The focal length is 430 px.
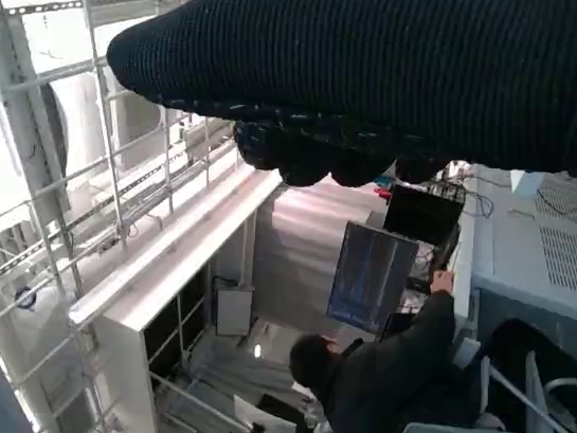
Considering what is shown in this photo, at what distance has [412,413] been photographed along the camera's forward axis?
3.606ft

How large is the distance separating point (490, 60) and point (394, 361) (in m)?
1.184

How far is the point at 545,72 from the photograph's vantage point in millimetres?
53

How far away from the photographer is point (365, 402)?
1137 mm

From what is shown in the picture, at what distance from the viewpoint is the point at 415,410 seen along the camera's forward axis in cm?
109.8

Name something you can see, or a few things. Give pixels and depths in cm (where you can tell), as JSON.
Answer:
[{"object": "person", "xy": [390, 375], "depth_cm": 112.2}, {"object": "glove", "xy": [412, 69], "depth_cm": 6.0}, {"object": "monitor", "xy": [372, 275]}]

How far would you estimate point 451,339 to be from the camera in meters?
1.153

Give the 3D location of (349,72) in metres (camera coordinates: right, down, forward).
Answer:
(0.009, -0.021, 0.063)

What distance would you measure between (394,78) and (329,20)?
0.042ft

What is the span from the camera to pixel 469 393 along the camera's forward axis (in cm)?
116.7

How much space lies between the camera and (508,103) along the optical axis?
5.6 centimetres

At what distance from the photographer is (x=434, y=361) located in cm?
113.6

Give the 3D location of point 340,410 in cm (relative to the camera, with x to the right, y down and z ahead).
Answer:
(14.7, 54.7, 118.2)
